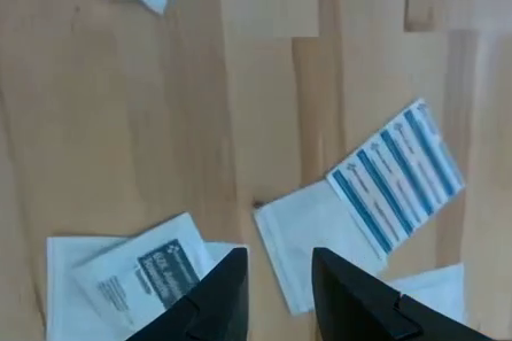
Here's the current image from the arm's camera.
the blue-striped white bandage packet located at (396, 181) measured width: 63 mm
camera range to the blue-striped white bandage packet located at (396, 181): 196 mm
